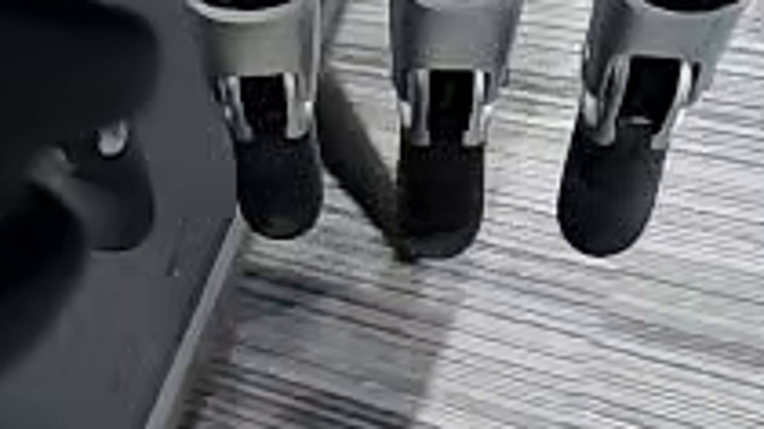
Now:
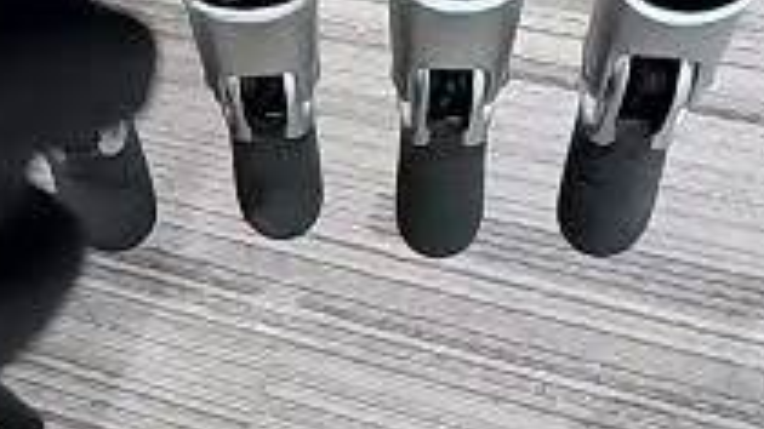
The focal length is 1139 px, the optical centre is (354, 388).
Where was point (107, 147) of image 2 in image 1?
on the gripper
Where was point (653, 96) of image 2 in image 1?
on the gripper
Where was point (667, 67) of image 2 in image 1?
on the gripper
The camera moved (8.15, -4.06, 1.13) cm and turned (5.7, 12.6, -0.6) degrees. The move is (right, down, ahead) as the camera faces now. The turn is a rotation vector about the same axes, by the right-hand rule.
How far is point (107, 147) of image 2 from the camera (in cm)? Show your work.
Same point in image 1: it moves with the camera, so can't triangulate
Depth by eye ≈ 13.5 cm
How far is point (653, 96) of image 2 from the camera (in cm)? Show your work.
Same point in image 1: it moves with the camera, so can't triangulate
Depth by eye ≈ 14.7 cm
